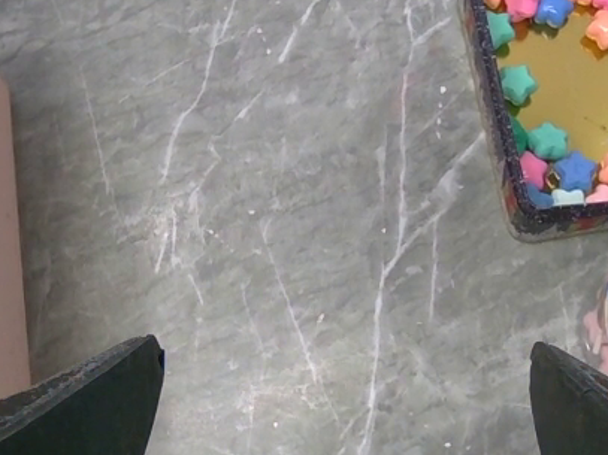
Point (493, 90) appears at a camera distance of 34.2 centimetres.
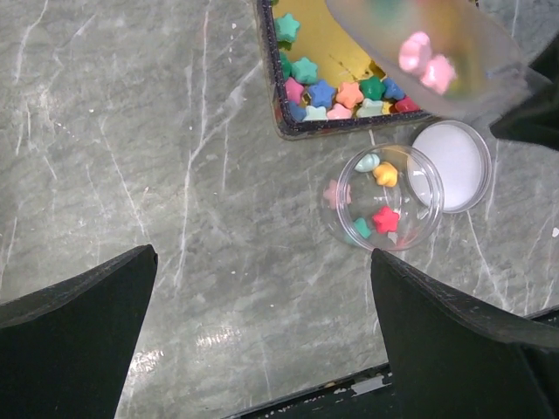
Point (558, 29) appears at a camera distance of 37.9 centimetres.
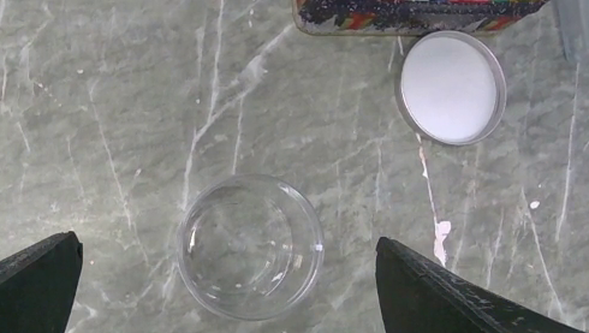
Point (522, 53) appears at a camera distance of 42.5 centimetres.
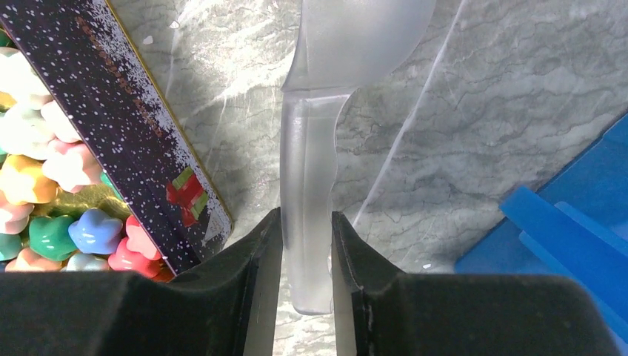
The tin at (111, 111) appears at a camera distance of 10.7 centimetres.
